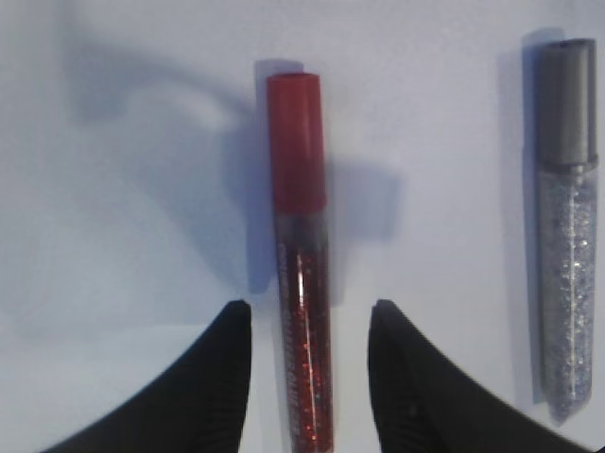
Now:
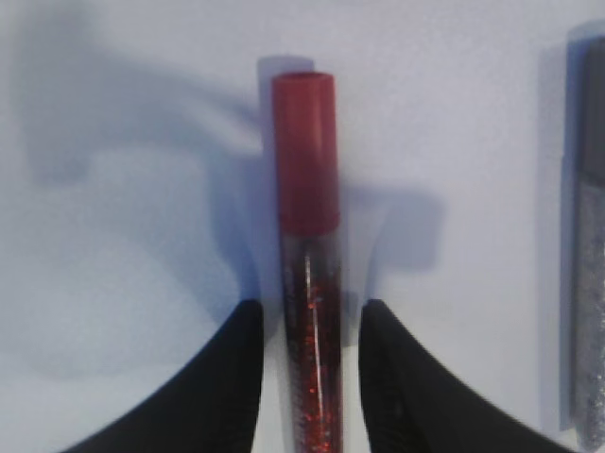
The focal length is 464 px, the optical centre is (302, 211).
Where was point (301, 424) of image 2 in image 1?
[294, 387]
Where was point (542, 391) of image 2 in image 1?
[513, 364]
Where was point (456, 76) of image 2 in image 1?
[426, 76]
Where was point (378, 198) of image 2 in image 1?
[360, 184]
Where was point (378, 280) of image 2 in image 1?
[362, 259]
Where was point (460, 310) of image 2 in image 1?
[436, 287]
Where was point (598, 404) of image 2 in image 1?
[565, 374]
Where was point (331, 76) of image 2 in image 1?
[317, 76]
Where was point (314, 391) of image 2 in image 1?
[305, 354]
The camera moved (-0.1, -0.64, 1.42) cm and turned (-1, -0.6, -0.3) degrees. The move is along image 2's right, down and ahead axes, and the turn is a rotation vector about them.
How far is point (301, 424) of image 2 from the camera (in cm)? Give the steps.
Match in image 1: (294, 387)
Lens distortion: small
Without the rotation = (294, 387) rotated by (1, 0.6, 0.3) degrees = (298, 378)
Shift in y = 378 - 424 = -46 px
Pixels from centre = 378 - 211 = 167 px
Depth = (focal length · move down - pixels from centre · move ahead) / shift = (464 · (-0.64) - 167 · 1.42) / (-46) = (-296.96 - 237.14) / (-46) = -534.1 / (-46) = 11.6 cm
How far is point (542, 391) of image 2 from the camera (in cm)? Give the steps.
Match in image 1: (513, 364)
Lens distortion: small
Without the rotation = (513, 364) rotated by (1, 0.6, 0.3) degrees = (517, 357)
Shift in y = 357 - 391 = -34 px
Pixels from centre = 357 - 211 = 146 px
Depth = (focal length · move down - pixels from centre · move ahead) / shift = (464 · (-0.64) - 146 · 1.42) / (-34) = (-296.96 - 207.32) / (-34) = -504.28 / (-34) = 14.8 cm
